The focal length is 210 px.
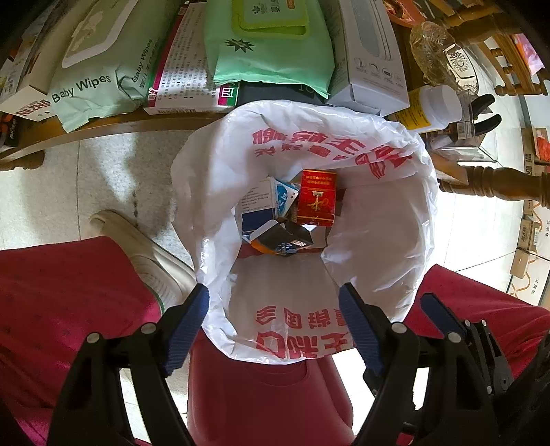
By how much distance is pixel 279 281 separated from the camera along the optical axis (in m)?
0.286

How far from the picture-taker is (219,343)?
0.163 meters

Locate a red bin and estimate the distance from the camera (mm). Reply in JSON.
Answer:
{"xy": [268, 395], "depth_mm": 224}

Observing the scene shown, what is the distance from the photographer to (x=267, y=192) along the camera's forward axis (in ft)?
1.030

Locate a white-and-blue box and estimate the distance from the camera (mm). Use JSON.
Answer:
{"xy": [265, 202], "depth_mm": 314}

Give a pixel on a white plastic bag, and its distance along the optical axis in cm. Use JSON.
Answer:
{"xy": [378, 223], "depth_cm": 24.6}

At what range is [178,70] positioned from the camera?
0.436 ft

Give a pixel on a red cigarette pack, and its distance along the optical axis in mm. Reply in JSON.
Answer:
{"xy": [316, 199], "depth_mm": 313}

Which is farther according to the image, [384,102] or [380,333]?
[384,102]

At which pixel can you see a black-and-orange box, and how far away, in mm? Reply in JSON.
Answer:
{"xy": [282, 240], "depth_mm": 277}

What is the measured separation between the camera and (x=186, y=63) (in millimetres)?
132

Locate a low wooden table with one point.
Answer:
(103, 124)

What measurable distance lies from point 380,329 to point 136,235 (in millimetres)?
381

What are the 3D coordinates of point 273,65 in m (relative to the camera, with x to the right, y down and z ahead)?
(0.000, -0.119, 0.118)

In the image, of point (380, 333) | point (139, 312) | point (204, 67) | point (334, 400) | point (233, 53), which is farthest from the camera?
point (334, 400)

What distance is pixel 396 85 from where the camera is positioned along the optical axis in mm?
124

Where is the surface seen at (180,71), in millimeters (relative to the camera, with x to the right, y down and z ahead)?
(-82, -142, 134)

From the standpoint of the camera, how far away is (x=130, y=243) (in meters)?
0.299

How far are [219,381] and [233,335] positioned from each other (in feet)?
0.446

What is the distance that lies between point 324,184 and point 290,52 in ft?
0.724

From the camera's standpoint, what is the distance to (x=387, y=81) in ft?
0.401

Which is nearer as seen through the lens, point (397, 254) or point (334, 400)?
point (397, 254)

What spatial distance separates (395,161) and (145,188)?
38.6 cm
